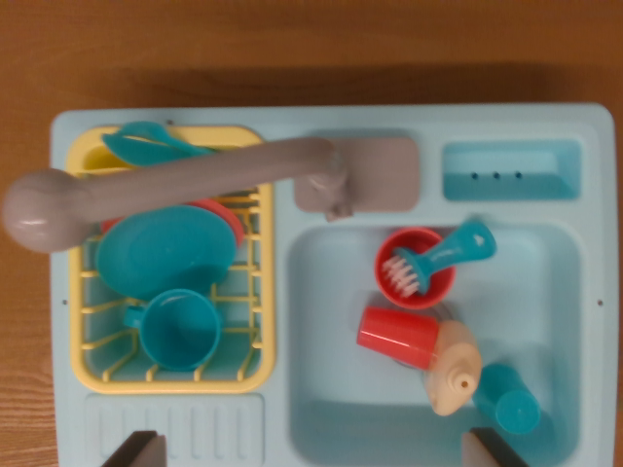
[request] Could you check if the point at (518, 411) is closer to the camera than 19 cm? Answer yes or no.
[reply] No
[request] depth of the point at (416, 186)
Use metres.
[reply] 0.391 m
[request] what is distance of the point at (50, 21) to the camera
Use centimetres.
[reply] 52.5 cm
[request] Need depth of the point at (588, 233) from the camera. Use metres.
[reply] 0.404 m
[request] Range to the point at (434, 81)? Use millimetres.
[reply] 508 mm
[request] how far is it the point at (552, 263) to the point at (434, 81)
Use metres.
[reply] 0.180 m
